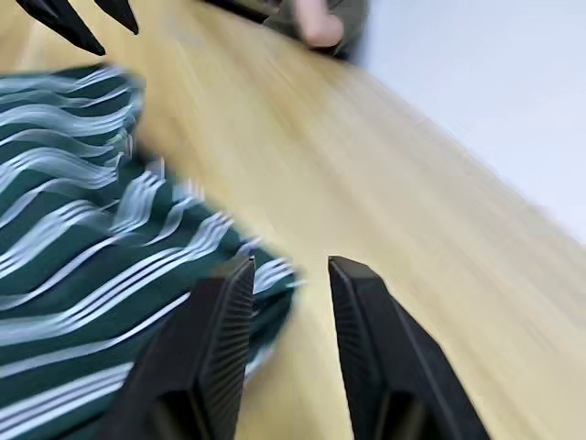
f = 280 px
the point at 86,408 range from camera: 102 millimeters.
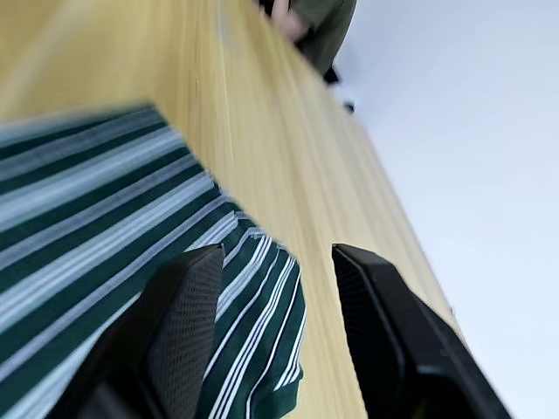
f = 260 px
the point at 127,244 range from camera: 160 millimeters.
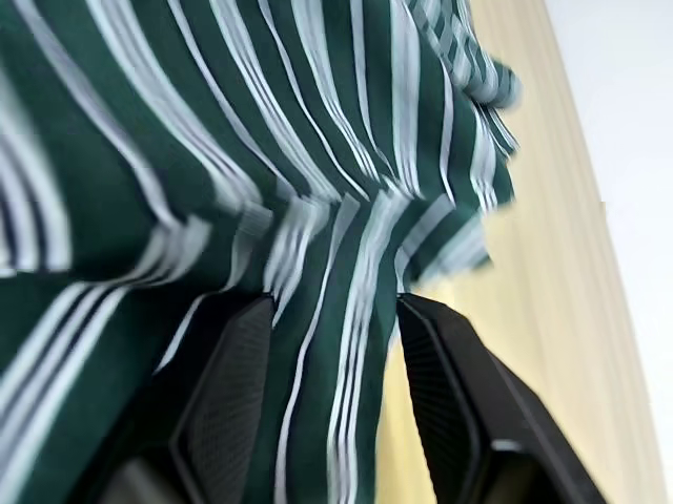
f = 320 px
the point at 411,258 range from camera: 137 millimeters.
